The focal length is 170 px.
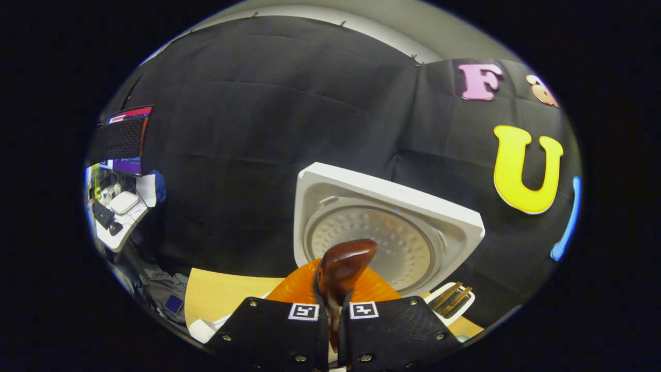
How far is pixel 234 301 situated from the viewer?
35.0 centimetres

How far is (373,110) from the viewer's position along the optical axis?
2.726ft

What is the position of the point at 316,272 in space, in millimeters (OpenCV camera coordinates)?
(-12, 70, 110)

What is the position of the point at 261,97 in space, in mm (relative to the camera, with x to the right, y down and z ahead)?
(-320, -475, 598)

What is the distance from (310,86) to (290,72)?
0.447 ft

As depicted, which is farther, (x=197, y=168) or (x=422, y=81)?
(x=422, y=81)

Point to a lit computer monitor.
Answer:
(124, 139)

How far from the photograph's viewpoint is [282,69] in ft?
1.841

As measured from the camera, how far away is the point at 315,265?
0.402 feet

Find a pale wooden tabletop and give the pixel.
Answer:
(222,294)

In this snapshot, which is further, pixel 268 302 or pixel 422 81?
pixel 422 81

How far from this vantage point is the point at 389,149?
80.8 centimetres

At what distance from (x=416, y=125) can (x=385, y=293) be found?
0.913 metres

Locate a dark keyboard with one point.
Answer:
[102,214]

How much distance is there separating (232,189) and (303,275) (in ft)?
2.520

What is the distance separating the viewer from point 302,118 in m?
0.720

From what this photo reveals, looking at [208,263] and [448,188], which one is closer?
[448,188]

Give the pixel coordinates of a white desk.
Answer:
(121, 227)

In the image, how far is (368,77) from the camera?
28.61 inches

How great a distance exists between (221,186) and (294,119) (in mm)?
508

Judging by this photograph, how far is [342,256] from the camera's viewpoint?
0.260ft
